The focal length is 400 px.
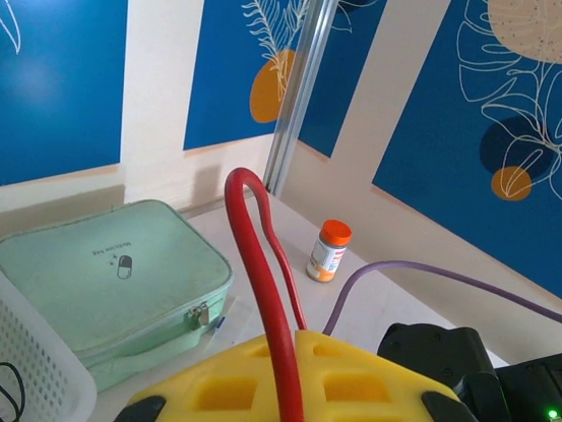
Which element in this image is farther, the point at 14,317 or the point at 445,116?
the point at 445,116

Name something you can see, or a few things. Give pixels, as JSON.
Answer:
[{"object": "red cable", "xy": [266, 293]}]

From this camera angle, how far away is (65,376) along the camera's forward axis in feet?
1.251

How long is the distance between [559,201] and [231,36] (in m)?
0.603

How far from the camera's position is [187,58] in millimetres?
637

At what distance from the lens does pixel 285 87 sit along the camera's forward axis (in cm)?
86.3

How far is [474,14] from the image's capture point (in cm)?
63.0

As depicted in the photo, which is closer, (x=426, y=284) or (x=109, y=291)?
(x=109, y=291)

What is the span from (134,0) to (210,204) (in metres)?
0.440

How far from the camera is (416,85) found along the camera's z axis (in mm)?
720

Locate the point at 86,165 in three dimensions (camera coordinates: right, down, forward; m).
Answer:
(-0.296, -0.070, 0.610)

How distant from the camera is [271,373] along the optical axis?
0.072 m

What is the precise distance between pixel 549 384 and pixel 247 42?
65.8 centimetres

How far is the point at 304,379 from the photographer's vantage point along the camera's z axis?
6.9 cm

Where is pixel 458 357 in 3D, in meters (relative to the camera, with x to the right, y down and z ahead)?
(0.110, 0.091, 0.246)

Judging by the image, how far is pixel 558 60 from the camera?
1.888 feet

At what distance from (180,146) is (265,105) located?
218 mm

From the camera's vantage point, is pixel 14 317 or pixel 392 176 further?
pixel 392 176
